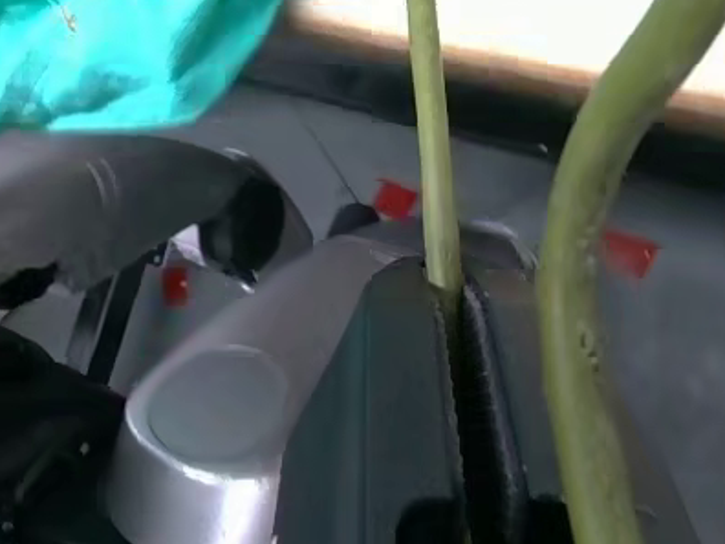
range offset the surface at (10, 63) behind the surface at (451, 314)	12.1 centimeters
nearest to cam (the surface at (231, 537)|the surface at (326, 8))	the surface at (326, 8)
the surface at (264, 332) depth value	30.4 centimeters
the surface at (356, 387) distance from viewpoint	6.9 centimeters
